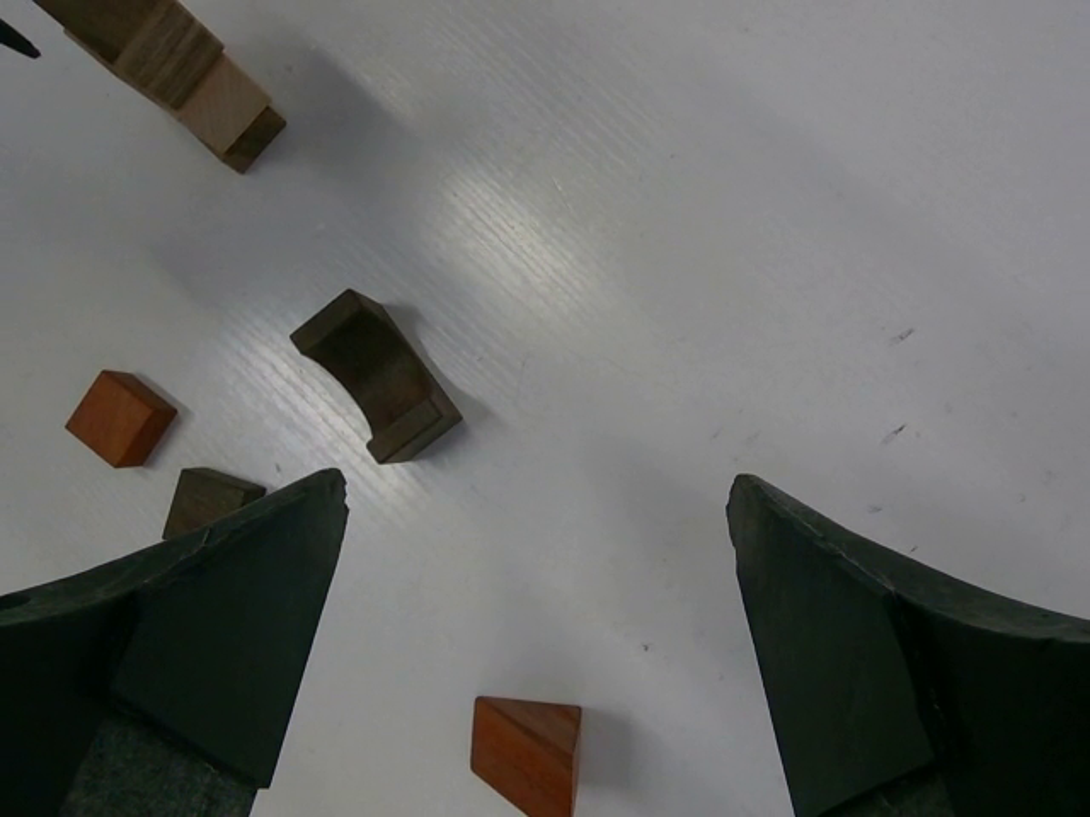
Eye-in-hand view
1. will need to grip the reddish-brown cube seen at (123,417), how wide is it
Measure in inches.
It's about 1.3 in across.
